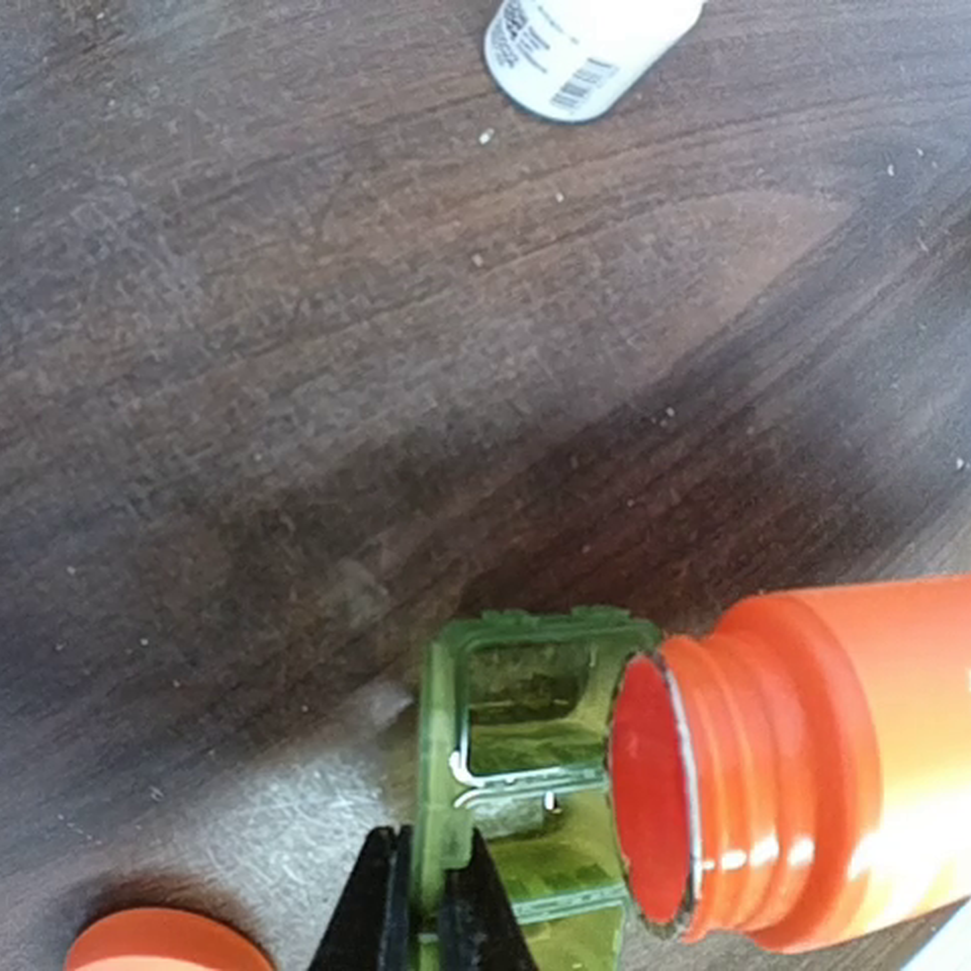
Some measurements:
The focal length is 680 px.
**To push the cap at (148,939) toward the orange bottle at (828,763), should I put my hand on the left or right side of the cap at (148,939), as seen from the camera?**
Left.

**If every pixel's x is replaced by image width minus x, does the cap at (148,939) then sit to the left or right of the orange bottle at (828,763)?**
Right.

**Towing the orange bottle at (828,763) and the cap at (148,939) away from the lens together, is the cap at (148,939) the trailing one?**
No.

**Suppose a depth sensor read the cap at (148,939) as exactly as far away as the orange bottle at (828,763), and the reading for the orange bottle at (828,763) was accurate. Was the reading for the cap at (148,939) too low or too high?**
Too low.

